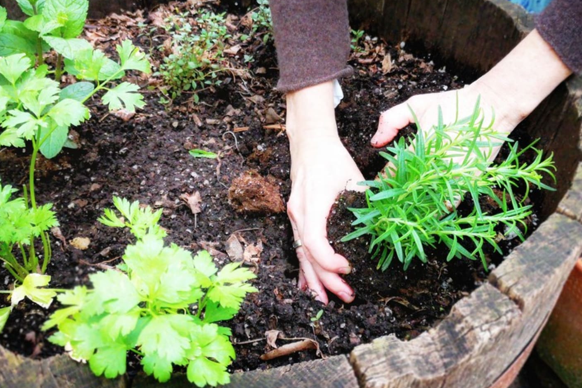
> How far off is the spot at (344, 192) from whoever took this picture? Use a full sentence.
The spot at (344, 192) sits 0.826 m from the camera.
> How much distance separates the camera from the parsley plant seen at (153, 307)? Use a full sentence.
The distance between the lens and the parsley plant seen at (153, 307) is 0.616 m.
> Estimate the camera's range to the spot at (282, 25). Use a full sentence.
Along the camera's viewing axis, the spot at (282, 25) is 0.922 m out.
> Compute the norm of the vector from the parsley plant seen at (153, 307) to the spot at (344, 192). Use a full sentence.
As the crow flies, the parsley plant seen at (153, 307) to the spot at (344, 192) is 0.277 m.
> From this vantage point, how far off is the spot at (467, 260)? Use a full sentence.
Measured from the camera, the spot at (467, 260) is 0.819 m away.
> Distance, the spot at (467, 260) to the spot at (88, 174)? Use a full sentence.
The real-world distance between the spot at (467, 260) and the spot at (88, 174) is approximately 0.415 m.
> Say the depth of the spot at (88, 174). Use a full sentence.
The distance between the lens and the spot at (88, 174) is 0.917 m.
